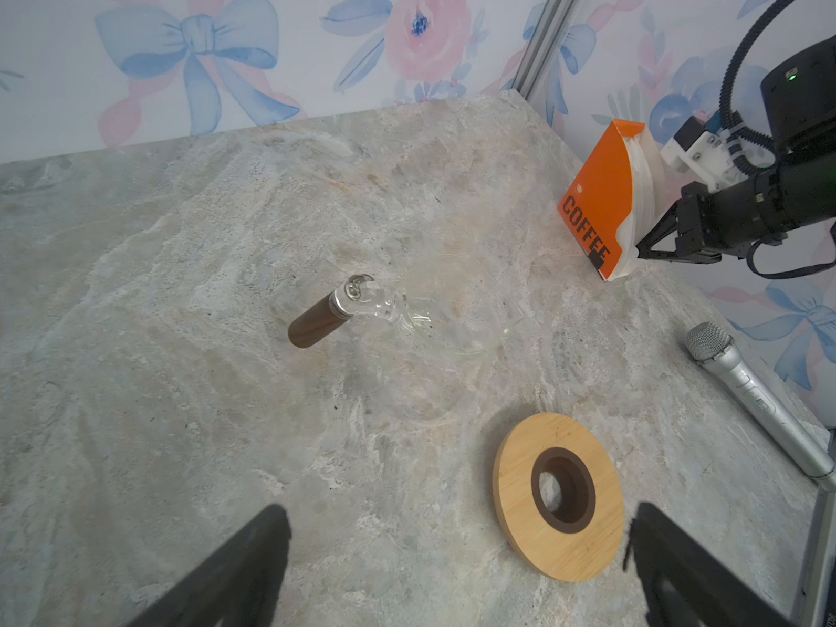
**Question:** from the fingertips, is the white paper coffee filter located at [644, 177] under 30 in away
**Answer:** yep

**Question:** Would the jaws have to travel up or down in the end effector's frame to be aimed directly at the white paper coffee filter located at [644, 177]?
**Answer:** up

